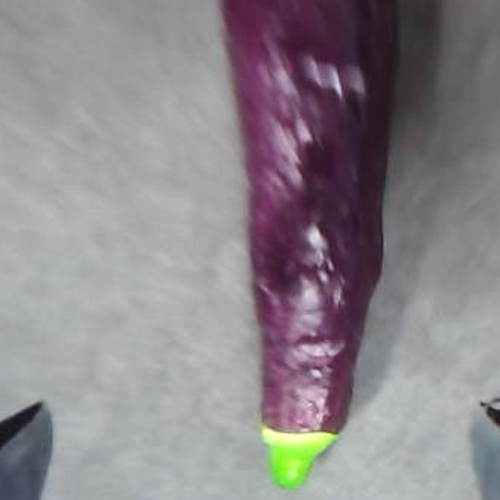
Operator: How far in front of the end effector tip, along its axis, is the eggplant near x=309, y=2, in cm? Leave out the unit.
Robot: 4.4
